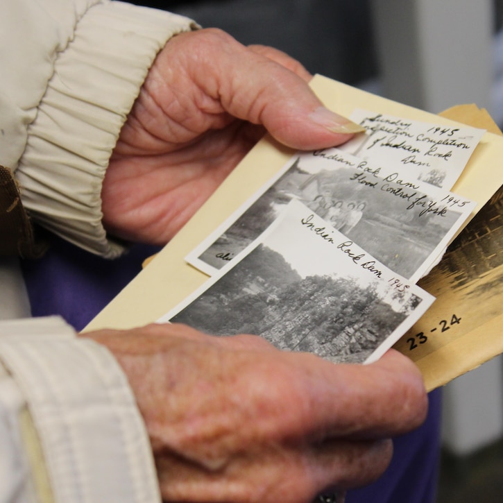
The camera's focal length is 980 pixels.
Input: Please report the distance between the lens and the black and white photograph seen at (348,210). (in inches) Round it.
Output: Approx. 12 inches
